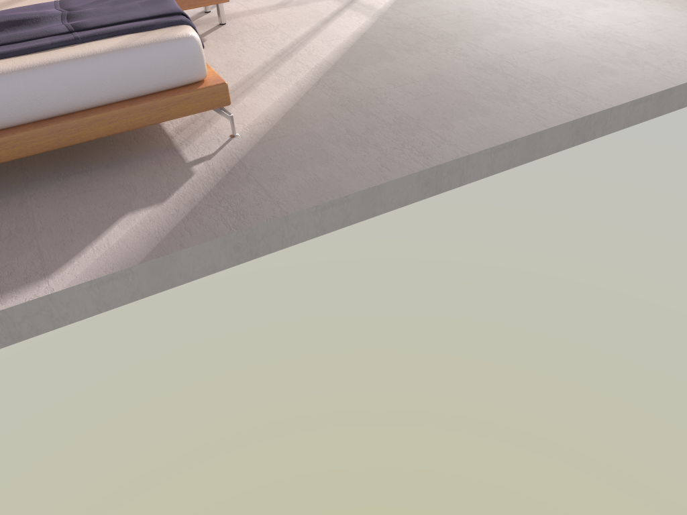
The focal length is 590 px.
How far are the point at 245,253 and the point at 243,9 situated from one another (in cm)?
332

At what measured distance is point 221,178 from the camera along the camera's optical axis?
2.92 m

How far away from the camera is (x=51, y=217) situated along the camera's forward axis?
107 inches

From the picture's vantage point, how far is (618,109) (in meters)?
3.36

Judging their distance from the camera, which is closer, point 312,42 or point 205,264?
point 205,264

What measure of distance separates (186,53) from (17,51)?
0.76 meters

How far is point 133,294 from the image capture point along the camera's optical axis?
2480 mm

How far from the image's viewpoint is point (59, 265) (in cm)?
243

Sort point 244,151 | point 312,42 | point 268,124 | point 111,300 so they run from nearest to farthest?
point 111,300 → point 244,151 → point 268,124 → point 312,42

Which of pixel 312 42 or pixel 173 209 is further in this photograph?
pixel 312 42

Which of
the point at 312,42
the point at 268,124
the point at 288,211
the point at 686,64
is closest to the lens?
the point at 288,211

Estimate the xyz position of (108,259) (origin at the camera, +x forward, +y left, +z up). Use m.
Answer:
(2.45, 0.97, -0.01)

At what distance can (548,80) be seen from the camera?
12.0ft

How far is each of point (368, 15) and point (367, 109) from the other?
177 cm

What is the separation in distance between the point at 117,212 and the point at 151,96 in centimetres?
65

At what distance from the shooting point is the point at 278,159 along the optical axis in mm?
3043

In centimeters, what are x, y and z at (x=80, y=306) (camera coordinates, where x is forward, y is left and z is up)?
(239, 106, -20)

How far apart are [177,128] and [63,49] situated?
0.73 metres

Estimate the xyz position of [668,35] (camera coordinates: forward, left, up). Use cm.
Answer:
(415, -227, 155)

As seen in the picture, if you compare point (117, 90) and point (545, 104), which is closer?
point (117, 90)

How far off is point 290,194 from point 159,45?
38.3 inches

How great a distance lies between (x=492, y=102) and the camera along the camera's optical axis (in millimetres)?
3440

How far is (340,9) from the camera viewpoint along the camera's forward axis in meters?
5.01
